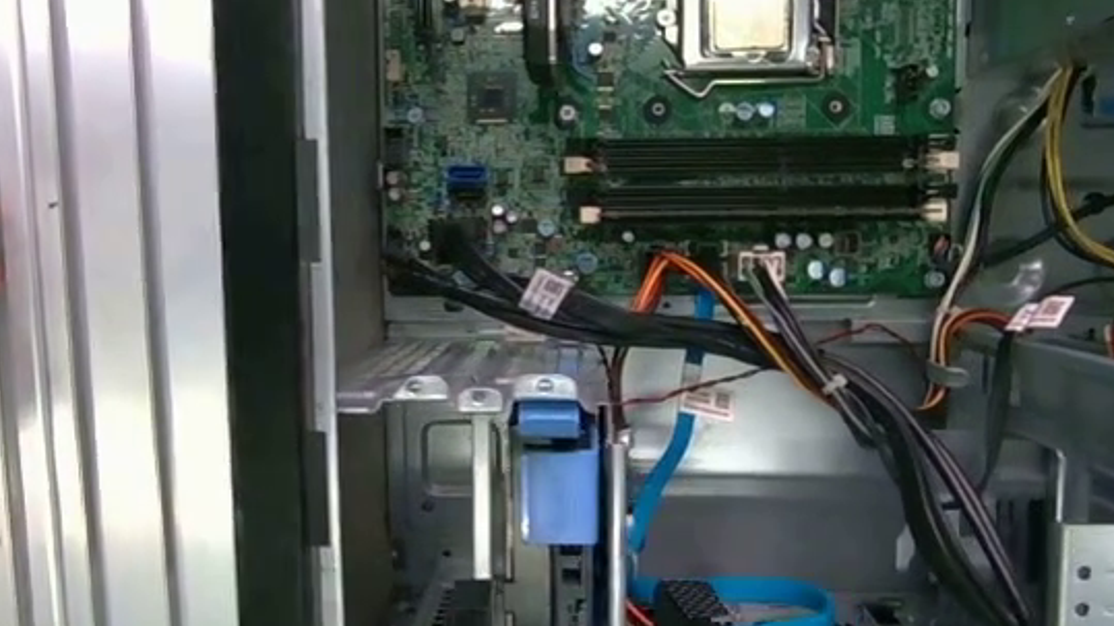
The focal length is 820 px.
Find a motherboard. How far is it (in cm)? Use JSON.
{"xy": [674, 11], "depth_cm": 34.9}
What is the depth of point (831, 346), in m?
0.368
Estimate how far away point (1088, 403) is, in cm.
25.6
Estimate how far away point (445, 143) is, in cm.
36.0
